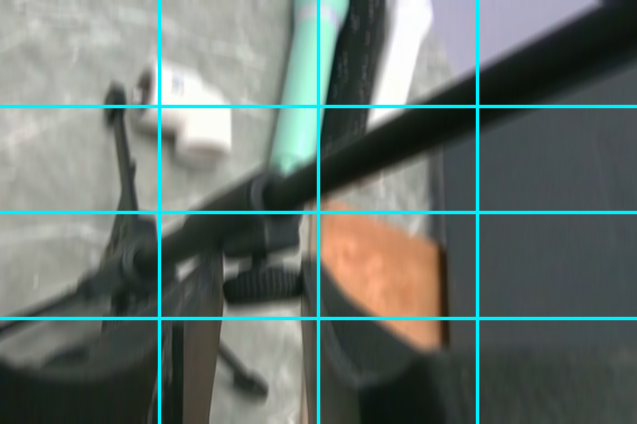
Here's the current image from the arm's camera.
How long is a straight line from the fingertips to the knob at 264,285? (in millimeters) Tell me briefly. roughly 18 millimeters
